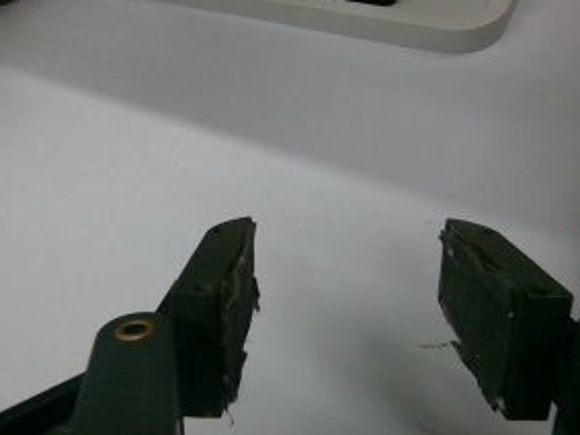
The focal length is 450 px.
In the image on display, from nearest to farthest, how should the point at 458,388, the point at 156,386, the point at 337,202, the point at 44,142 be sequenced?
the point at 156,386 → the point at 458,388 → the point at 337,202 → the point at 44,142

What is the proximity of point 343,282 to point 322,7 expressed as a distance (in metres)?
0.14

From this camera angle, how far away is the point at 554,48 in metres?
0.18

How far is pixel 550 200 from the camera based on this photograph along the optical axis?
0.475 feet

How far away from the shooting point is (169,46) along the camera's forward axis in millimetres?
233

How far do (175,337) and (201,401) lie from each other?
0.01m

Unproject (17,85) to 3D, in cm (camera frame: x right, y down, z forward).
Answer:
(-14.3, -6.9, 23.9)

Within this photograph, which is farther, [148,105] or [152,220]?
[148,105]

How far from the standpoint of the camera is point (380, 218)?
0.15 m

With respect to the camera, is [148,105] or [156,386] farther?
[148,105]

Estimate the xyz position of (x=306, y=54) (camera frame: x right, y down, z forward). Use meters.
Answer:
(0.008, -0.076, 0.210)

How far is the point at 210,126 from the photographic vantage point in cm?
19.5

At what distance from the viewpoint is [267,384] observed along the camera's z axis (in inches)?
5.11

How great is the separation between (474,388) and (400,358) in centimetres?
2.1

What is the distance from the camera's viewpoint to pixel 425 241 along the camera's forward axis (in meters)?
0.14

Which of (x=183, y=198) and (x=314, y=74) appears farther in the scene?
(x=314, y=74)

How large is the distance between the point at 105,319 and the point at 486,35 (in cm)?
18.6

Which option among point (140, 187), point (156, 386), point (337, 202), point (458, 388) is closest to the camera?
point (156, 386)

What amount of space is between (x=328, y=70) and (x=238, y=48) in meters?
0.05

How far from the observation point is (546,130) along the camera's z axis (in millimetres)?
160

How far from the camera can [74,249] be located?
171 mm

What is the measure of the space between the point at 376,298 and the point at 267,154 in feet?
0.24

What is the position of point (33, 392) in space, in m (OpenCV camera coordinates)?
(-0.078, 0.053, 0.137)
